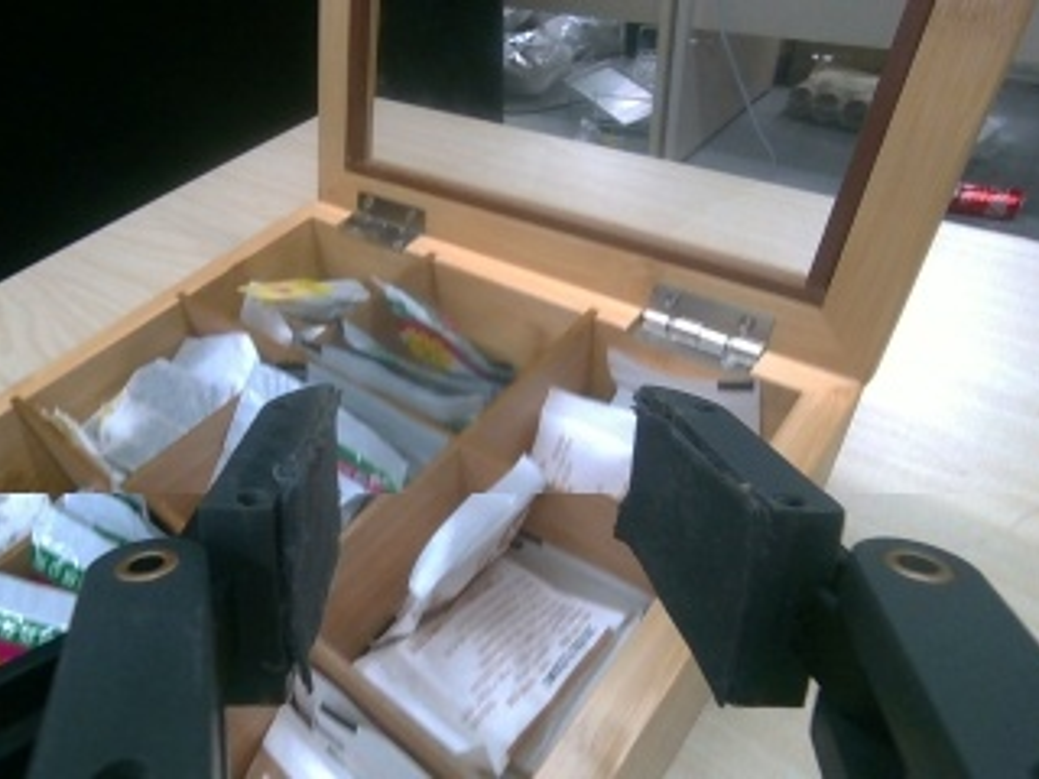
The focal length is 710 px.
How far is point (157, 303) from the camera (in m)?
0.271
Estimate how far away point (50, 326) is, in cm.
40.7
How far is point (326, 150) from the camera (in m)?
0.305
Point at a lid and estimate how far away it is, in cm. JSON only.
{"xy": [631, 222], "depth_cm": 23.6}
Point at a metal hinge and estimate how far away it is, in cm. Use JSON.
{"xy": [715, 332], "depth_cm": 21.5}
